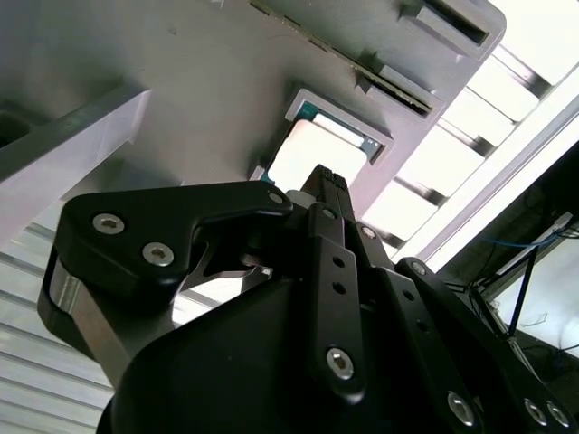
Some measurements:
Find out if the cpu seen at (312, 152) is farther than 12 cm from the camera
Yes.
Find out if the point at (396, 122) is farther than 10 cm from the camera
Yes.
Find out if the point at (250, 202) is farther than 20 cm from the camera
No.
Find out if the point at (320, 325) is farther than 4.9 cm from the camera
Yes.
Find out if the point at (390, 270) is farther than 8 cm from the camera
Yes.
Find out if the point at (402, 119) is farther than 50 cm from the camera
No.
